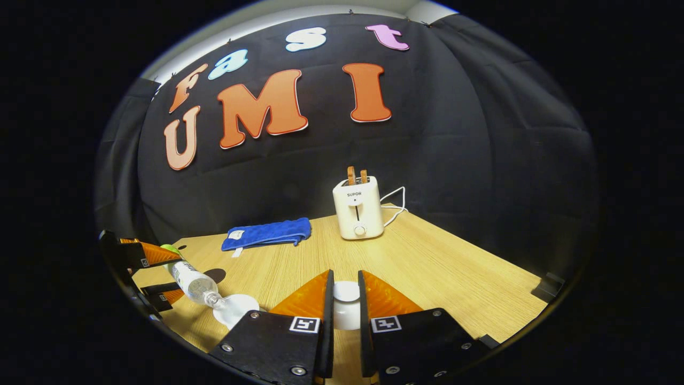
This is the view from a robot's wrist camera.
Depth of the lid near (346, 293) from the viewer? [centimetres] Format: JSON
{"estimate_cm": 11.7}
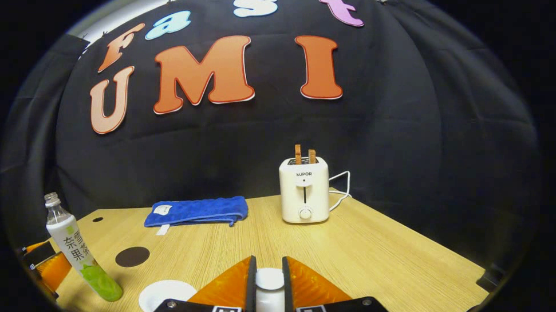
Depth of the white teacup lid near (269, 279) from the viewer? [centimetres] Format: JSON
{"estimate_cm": 9.9}
